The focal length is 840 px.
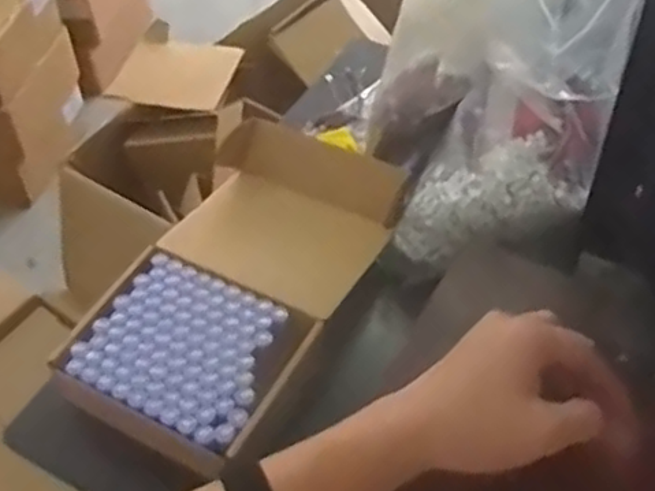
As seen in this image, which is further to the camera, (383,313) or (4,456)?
(4,456)

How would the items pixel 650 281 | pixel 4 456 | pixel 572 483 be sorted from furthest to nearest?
1. pixel 4 456
2. pixel 650 281
3. pixel 572 483

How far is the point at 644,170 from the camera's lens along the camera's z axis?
23.64 inches

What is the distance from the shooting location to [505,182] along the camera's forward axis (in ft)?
2.030

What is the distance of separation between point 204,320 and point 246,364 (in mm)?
52

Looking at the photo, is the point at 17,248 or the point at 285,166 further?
the point at 17,248

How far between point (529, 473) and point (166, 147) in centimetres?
85.2

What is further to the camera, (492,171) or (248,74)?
(248,74)

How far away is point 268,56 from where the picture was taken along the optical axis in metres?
1.396

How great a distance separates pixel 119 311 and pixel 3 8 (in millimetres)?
1094

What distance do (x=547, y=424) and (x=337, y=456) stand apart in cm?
11.0

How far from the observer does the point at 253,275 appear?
73.6cm

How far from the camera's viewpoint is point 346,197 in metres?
0.761

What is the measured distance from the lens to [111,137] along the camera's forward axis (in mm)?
1249

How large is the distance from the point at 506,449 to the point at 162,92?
0.993 meters

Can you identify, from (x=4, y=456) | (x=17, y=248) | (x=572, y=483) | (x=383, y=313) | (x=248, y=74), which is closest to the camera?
(x=572, y=483)

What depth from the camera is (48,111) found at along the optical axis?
1.709 metres

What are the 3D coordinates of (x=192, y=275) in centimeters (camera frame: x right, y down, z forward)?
(-11.0, 2.4, 68.1)

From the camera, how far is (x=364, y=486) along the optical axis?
0.441 meters

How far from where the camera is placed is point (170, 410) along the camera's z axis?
601 millimetres

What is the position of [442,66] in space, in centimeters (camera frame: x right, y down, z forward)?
(10.1, -15.7, 73.1)

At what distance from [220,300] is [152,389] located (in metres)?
0.090

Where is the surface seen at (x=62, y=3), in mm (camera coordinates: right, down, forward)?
(-561, -511, 1753)
